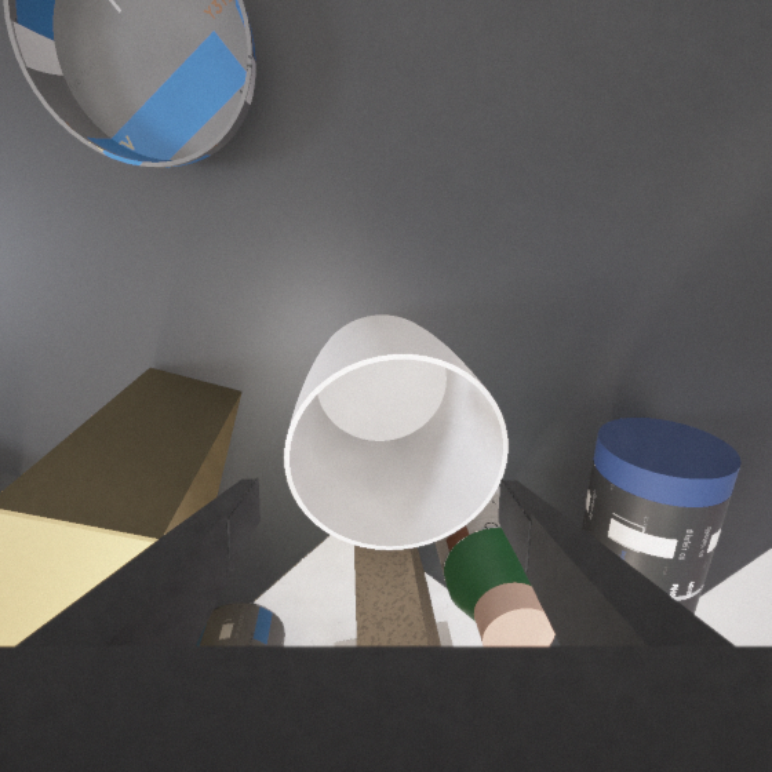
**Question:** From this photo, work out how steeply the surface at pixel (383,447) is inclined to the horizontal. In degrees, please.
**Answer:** 81 deg

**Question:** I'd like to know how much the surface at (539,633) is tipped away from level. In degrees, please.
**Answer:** 0 deg

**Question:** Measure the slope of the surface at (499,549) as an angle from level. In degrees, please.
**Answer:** 63 deg

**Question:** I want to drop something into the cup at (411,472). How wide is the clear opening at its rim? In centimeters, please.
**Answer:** 7.6 cm

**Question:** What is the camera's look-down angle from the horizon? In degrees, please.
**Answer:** 68 deg

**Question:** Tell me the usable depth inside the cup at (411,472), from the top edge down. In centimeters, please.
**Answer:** 7.5 cm

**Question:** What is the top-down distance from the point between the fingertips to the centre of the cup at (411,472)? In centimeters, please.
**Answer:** 0.8 cm

